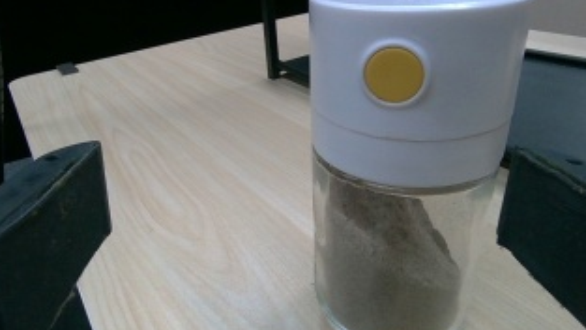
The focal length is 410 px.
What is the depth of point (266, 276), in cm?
20.1
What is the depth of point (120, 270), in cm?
21.1
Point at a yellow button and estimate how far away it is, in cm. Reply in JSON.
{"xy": [395, 75], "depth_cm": 10.8}
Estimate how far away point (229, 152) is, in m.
0.308
